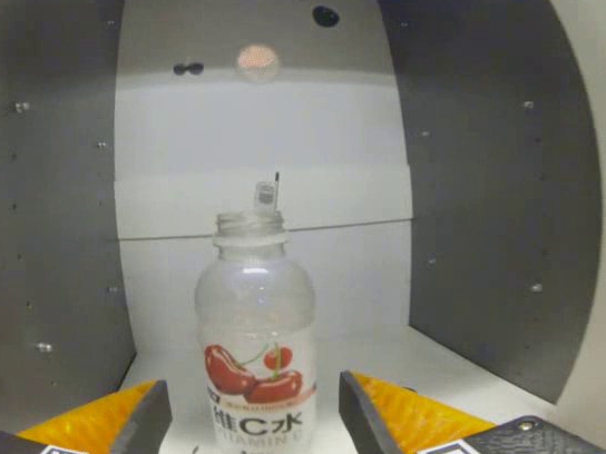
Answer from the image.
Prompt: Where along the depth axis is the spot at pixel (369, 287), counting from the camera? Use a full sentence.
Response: Measured from the camera, the spot at pixel (369, 287) is 42.7 cm away.

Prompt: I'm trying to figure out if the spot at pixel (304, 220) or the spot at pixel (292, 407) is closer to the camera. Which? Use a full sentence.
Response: Looking at the spot at pixel (304, 220) and the spot at pixel (292, 407), what sits nearer the lens is the spot at pixel (292, 407).

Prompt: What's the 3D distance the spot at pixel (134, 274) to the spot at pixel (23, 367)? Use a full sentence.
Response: The spot at pixel (134, 274) and the spot at pixel (23, 367) sit about 22.8 cm from each other.

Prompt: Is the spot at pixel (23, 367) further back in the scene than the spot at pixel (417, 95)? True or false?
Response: false

